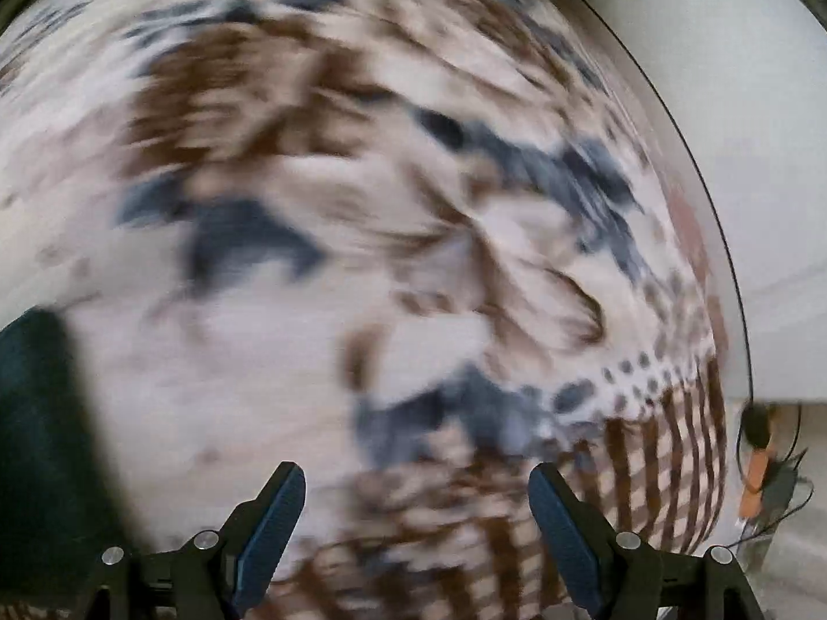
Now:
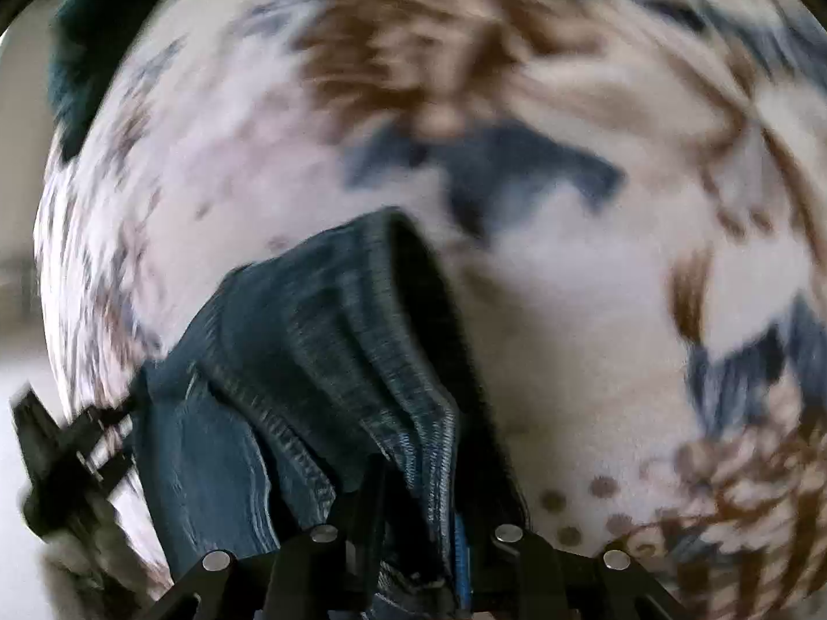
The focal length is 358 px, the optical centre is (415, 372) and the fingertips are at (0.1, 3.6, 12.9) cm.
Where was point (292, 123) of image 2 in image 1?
[104, 146]
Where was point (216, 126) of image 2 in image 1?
[52, 119]
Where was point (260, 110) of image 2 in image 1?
[89, 123]
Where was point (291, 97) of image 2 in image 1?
[115, 122]
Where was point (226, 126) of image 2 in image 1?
[58, 124]
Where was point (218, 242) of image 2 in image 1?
[8, 236]
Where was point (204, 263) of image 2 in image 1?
out of view
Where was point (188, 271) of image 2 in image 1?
out of view
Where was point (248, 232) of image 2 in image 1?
[31, 236]
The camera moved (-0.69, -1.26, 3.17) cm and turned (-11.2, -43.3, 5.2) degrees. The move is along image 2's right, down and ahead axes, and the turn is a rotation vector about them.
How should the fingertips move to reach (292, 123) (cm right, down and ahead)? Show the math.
Same point in image 1: (104, 146)
Lens distortion: too large to triangulate
Depth ≈ 15.2 cm
Right of the camera ≈ -6.8 cm
Down from the camera ≈ -13.7 cm
From the fingertips = (right, down, depth) − fingertips = (-6.8, -13.7, 15.2) − (0.1, 3.6, 12.9) = (-6.9, -17.3, 2.3) cm
Would closing now pinch that exact spot? no
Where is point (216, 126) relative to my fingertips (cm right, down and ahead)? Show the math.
Same point in image 1: (52, 119)
Lens distortion: too large to triangulate
Depth ≈ 18.3 cm
Right of the camera ≈ -14.5 cm
Down from the camera ≈ -17.9 cm
From the fingertips = (right, down, depth) − fingertips = (-14.5, -17.9, 18.3) − (0.1, 3.6, 12.9) = (-14.6, -21.5, 5.4) cm
Would closing now pinch that exact spot? no
